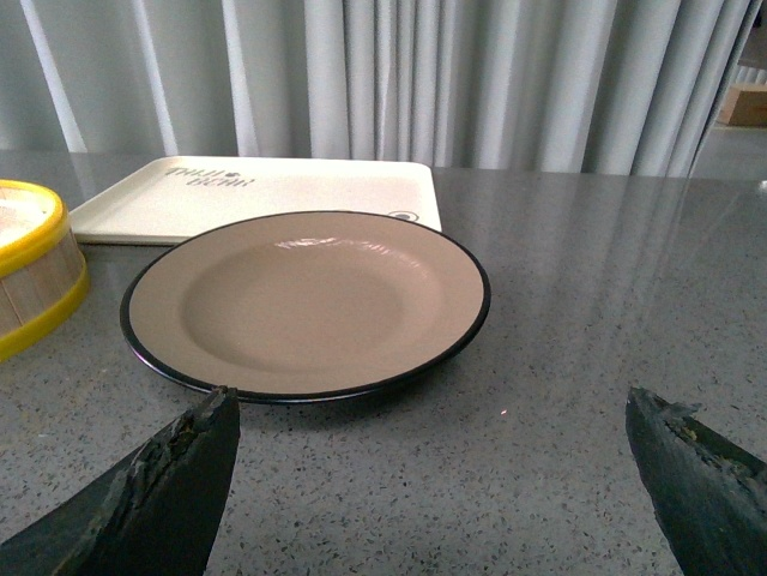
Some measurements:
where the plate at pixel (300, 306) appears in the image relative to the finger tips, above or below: above
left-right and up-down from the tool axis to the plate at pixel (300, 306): 0.069 meters left and 0.111 meters down
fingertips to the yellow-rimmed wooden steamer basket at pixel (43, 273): 0.335 meters
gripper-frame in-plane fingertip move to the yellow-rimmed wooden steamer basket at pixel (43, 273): 0.245 meters left and 0.082 meters down
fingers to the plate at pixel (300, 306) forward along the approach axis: 0.219 meters
